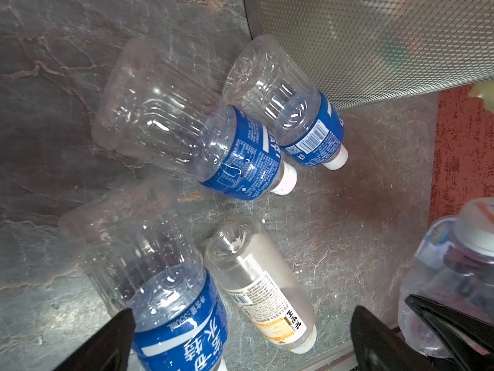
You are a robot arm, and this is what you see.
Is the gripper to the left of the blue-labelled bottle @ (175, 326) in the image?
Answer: no
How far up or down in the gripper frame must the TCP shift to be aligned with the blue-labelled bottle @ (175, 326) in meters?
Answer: 0.033 m down in the wrist view.
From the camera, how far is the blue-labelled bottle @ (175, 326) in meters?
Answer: About 0.127 m.
